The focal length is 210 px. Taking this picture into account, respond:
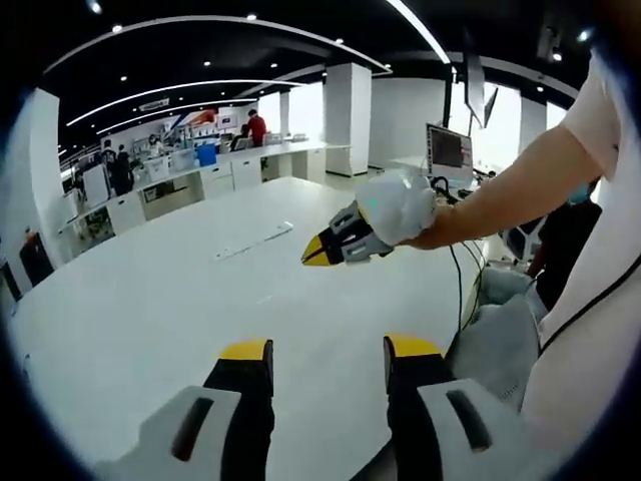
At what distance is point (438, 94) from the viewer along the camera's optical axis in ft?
10.558

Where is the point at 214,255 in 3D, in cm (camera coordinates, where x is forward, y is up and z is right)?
(56.9, -4.3, -33.1)

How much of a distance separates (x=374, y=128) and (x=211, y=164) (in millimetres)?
3919

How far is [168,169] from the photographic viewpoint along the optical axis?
5.914ft

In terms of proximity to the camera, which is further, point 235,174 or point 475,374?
point 235,174

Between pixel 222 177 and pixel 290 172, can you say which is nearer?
pixel 222 177

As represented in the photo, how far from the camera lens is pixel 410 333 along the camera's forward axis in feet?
1.178

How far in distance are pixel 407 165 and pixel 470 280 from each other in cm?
190.6

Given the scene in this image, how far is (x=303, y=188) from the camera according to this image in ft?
3.640

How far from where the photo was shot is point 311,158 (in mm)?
3209

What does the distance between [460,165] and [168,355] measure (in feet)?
4.031

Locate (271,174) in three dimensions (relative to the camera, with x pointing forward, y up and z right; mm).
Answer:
(3687, 1206, -997)

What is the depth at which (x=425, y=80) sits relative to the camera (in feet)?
10.635

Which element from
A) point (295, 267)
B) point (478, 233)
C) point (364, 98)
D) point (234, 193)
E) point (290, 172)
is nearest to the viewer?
point (478, 233)

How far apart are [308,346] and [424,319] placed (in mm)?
238

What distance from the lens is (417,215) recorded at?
0.182m

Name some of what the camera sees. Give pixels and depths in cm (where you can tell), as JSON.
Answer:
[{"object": "hanging cable", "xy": [460, 286]}, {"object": "white table", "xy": [150, 302], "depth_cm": 37.8}, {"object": "monitor", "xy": [449, 152], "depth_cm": 78.1}]

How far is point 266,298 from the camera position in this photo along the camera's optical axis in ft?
1.442
